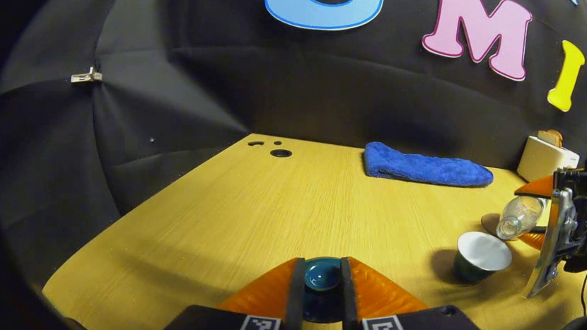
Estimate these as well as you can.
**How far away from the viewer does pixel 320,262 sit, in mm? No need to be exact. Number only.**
131

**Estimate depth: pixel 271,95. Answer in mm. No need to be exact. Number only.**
611

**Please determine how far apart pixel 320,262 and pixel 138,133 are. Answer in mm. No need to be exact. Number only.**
618

